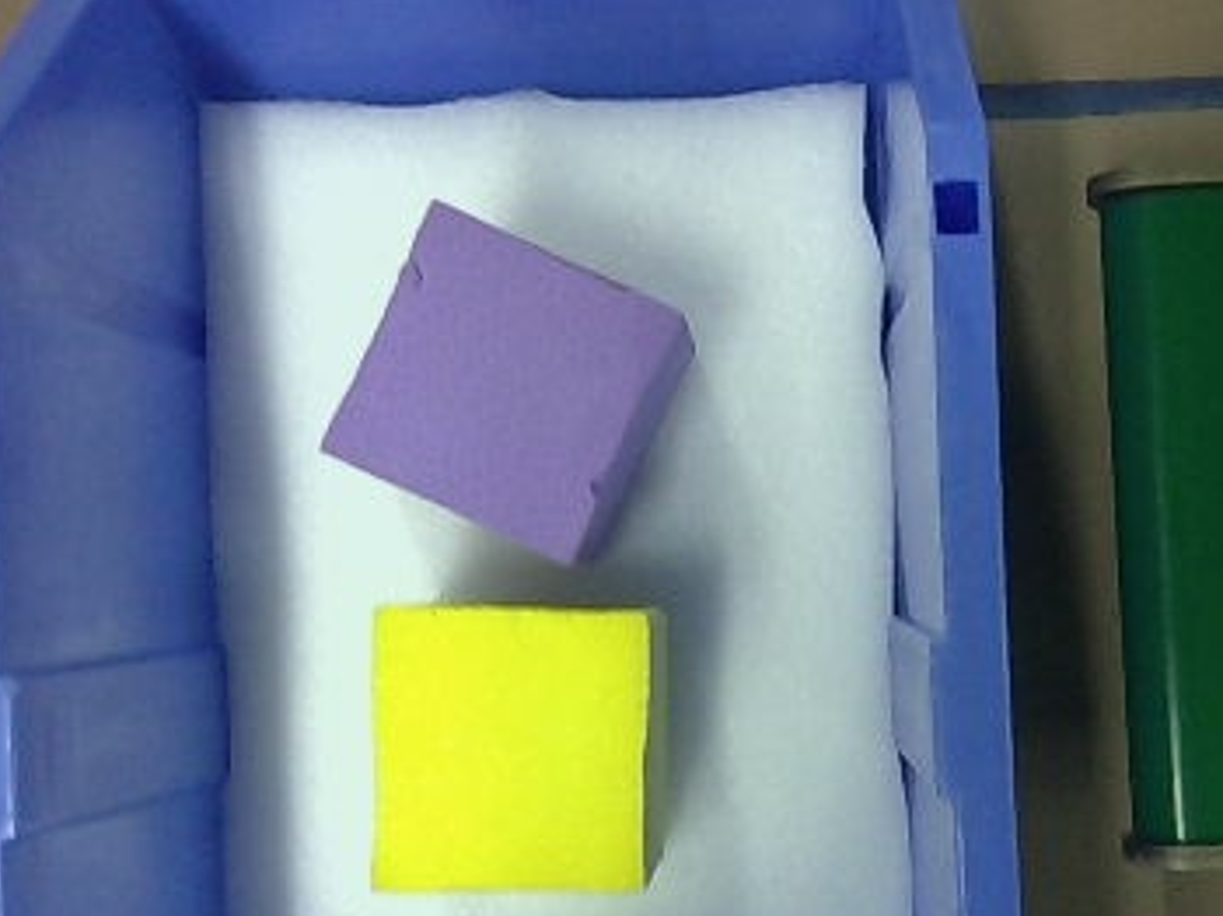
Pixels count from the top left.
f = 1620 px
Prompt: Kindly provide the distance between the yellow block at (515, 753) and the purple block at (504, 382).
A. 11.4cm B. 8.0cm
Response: B

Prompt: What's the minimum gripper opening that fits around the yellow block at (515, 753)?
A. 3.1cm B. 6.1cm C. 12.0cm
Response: B

